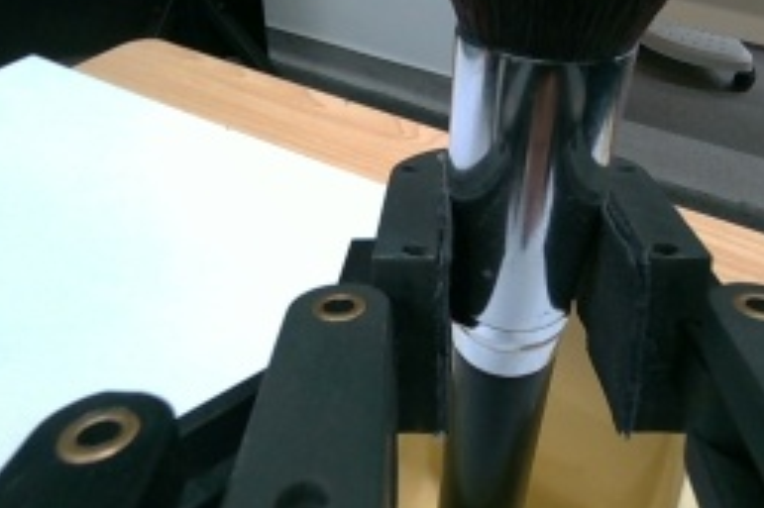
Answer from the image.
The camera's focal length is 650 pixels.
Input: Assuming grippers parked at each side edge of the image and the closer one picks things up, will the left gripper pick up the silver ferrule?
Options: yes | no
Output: no
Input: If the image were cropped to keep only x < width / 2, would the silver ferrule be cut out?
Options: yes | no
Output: yes
